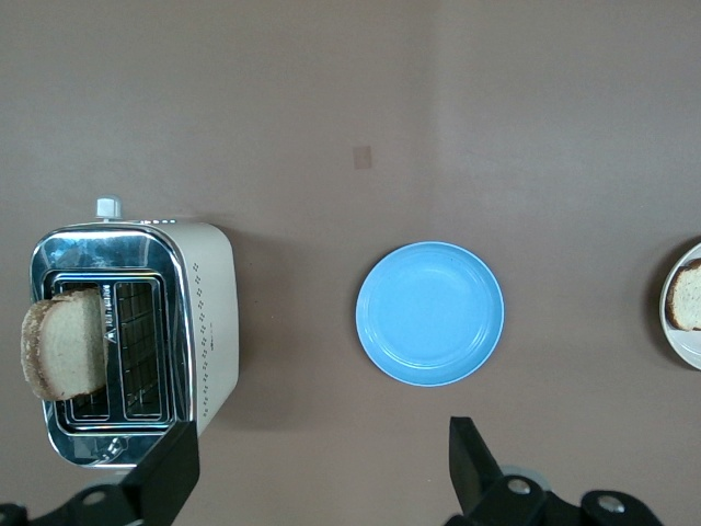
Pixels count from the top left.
Should a stitched panorama frame go on the left or right edge to reveal more space on the side of the gripper opposite the toaster? right
Suppose the picture is rotated 270 degrees clockwise. Is the toaster then in the top or bottom half? bottom
